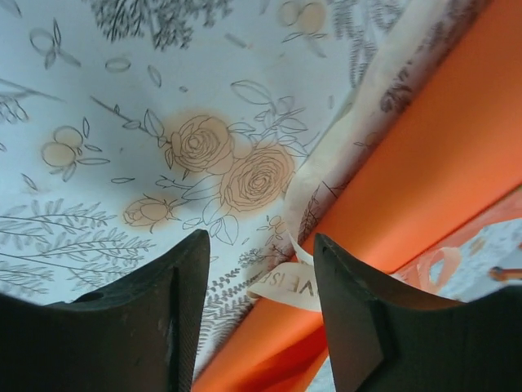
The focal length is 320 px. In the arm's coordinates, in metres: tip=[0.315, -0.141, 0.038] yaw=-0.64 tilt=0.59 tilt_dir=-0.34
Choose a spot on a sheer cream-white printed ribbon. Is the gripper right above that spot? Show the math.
Sheer cream-white printed ribbon: at (290, 285)
Where the gripper would land: (232, 203)
Gap right in the picture ≈ 0.020 m
Gap up in the picture ≈ -0.052 m
Picture right, in the arm's axes = (cos(yaw), sin(yaw)) = (cos(-0.64), sin(-0.64)) = (0.802, -0.597)
Picture up, in the arm's axes = (-sin(yaw), cos(yaw)) = (0.597, 0.802)
Move = gap right · picture right + gap up · picture up = 0.020 · (0.802, -0.597) + (-0.052) · (0.597, 0.802) = (-0.015, -0.054) m
New position = tip + move = (0.315, -0.141) + (-0.015, -0.054) = (0.300, -0.195) m
Distance to move = √((-0.015)² + (-0.054)²) = 0.056 m
Lined up (within 0.02 m)? 0.056 ≥ 0.02, so no
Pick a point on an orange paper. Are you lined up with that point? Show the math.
Orange paper: at (449, 159)
Where the gripper would land: (232, 203)
Gap right in the picture ≈ 0.093 m
Gap up in the picture ≈ 0.024 m
Picture right, in the arm's axes = (cos(yaw), sin(yaw)) = (cos(-0.64), sin(-0.64)) = (0.802, -0.597)
Picture up, in the arm's axes = (-sin(yaw), cos(yaw)) = (0.597, 0.802)
Move = gap right · picture right + gap up · picture up = 0.093 · (0.802, -0.597) + 0.024 · (0.597, 0.802) = (0.089, -0.036) m
New position = tip + move = (0.315, -0.141) + (0.089, -0.036) = (0.404, -0.177) m
Distance to move = √(0.089² + (-0.036)²) = 0.096 m
Lined up (within 0.02 m)? 0.096 ≥ 0.02, so no
